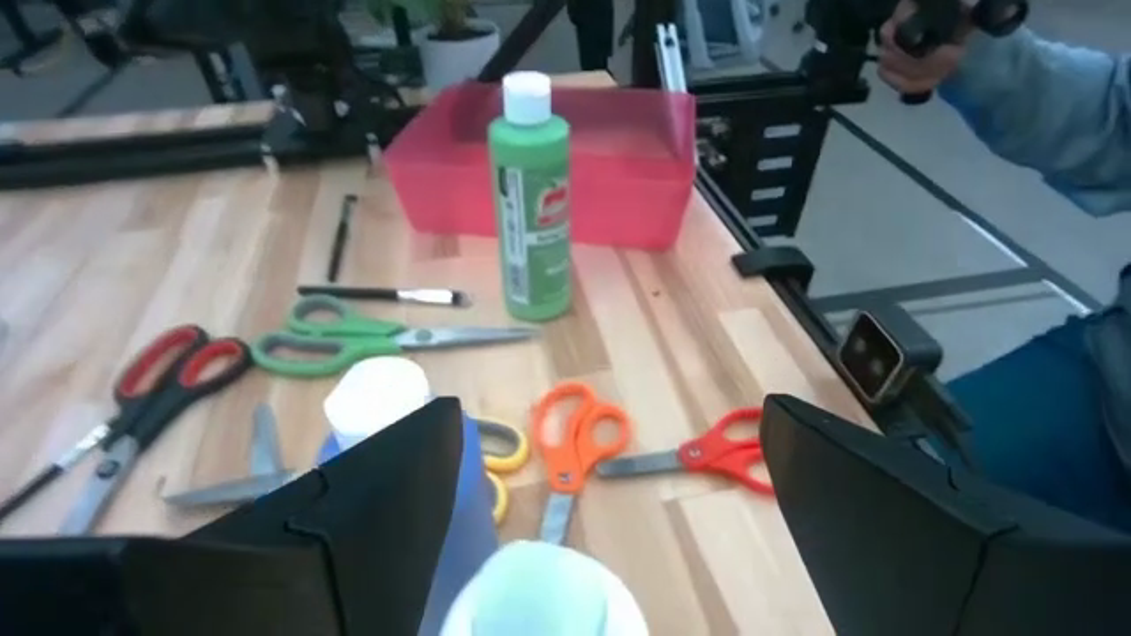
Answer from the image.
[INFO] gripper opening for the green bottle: 4.6 centimeters
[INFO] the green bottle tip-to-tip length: 16.5 centimeters
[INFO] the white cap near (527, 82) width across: 2.8 centimeters
